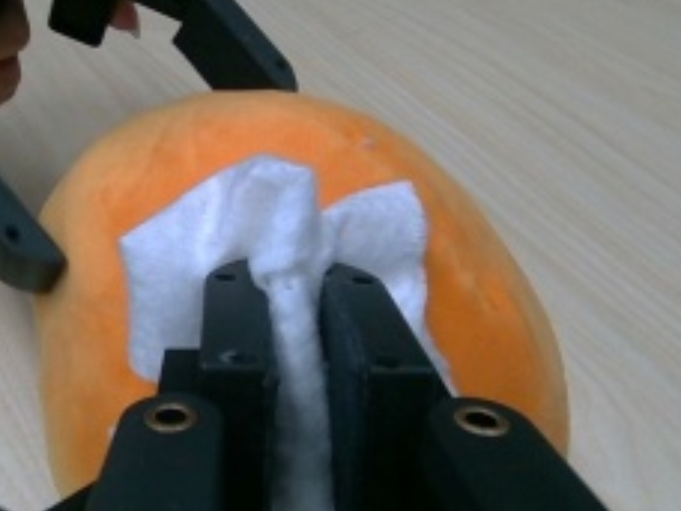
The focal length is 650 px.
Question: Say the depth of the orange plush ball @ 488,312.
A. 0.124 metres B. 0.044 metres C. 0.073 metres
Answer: A.

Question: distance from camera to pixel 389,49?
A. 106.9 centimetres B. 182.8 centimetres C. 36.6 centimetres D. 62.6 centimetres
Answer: C.

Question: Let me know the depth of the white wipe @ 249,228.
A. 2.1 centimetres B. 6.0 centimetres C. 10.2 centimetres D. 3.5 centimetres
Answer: C.

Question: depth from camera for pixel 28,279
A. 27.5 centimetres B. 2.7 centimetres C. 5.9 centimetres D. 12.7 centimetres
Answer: D.

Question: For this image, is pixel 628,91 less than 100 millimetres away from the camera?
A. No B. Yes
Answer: A.

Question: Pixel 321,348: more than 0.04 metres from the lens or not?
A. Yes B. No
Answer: A.

